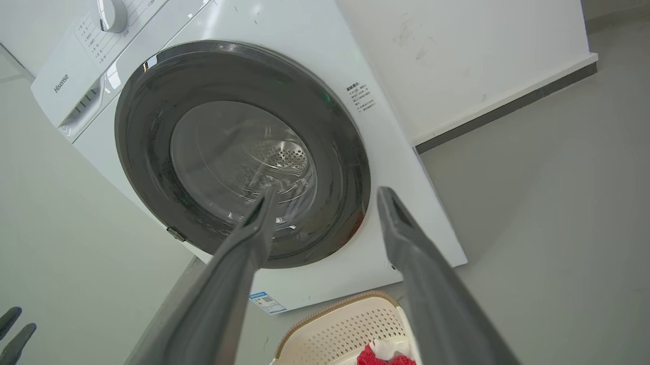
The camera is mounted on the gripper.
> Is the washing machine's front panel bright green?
No, the washing machine's front panel is white.
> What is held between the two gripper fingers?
Nothing is held between the gripper fingers.
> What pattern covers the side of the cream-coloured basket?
The basket's side is covered with rows of small holes.
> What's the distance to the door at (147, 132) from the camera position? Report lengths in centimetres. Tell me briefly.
The z-distance from the camera to the door at (147, 132) is 45.4 cm.
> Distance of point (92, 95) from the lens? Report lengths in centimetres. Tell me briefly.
The distance from the camera to point (92, 95) is 45.7 cm.
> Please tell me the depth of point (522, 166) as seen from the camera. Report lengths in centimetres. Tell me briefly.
Measured from the camera, point (522, 166) is 74.1 cm away.
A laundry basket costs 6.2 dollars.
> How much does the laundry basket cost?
The laundry basket costs 6.2 dollars.
